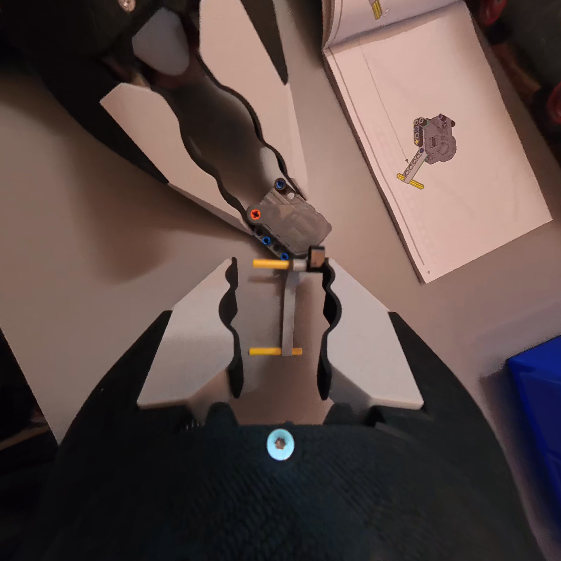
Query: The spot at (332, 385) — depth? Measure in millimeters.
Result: Estimated at 71 mm.
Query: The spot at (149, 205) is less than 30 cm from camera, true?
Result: yes
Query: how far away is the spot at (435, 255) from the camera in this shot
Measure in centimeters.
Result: About 19.0 cm from the camera.
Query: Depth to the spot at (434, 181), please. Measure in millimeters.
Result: 191 mm.
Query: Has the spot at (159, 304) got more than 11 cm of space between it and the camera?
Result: yes
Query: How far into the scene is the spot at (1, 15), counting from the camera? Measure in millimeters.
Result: Depth: 83 mm.
